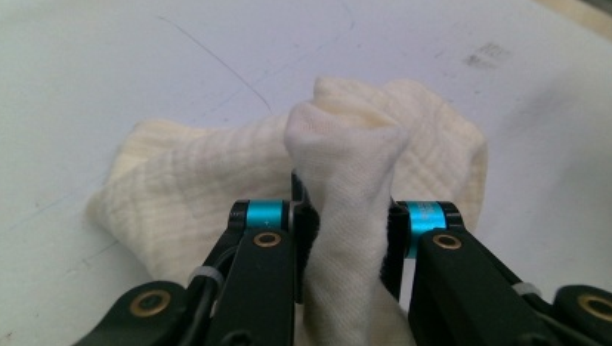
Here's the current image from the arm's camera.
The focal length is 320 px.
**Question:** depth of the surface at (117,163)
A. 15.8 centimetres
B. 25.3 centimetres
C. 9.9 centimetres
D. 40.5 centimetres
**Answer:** A

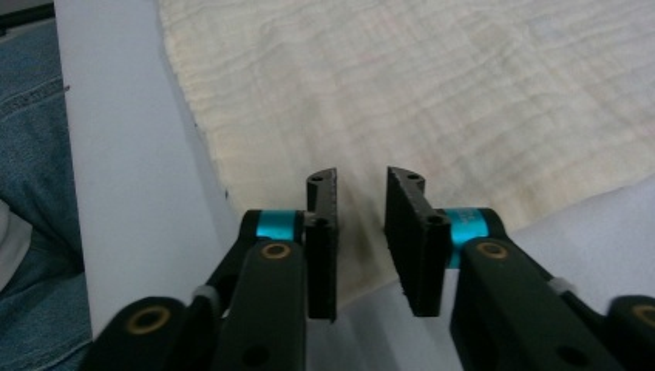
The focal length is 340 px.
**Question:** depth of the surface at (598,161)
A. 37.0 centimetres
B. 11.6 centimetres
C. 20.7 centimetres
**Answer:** B

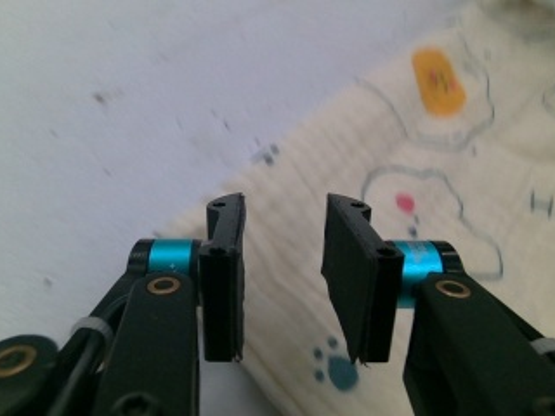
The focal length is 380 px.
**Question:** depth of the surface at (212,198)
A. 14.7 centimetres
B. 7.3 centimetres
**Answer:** A

